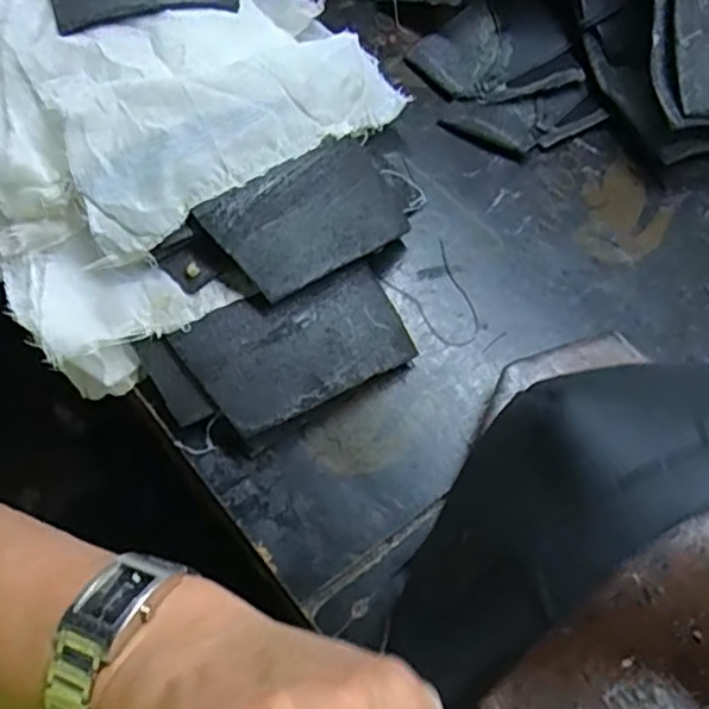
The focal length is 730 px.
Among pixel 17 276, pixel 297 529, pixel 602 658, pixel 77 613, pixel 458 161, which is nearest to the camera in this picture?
pixel 77 613

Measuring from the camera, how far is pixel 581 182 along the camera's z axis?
1.449 feet

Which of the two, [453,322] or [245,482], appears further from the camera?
[453,322]

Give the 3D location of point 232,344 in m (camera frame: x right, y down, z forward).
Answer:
(-0.060, -0.005, 0.360)

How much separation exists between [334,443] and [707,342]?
0.211 meters

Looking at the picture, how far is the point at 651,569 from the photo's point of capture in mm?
325

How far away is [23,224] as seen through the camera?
386mm

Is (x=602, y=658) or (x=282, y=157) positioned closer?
(x=602, y=658)

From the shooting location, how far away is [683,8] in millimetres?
400

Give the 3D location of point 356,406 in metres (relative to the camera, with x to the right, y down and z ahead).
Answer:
(0.001, 0.027, 0.381)

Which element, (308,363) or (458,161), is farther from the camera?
(458,161)

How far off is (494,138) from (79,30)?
0.818ft

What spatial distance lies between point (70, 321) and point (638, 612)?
298mm

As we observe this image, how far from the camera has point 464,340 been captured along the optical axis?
0.397 meters

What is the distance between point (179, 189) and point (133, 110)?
0.055 metres

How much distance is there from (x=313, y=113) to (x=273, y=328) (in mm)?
124

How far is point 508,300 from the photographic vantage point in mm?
408

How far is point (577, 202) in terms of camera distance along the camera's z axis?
436mm

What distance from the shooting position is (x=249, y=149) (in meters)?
0.376

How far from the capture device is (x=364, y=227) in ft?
1.266

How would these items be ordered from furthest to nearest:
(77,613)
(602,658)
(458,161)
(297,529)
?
(458,161) → (297,529) → (602,658) → (77,613)

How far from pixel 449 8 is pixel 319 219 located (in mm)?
200

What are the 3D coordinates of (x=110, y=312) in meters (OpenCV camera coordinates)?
(-0.122, -0.021, 0.364)
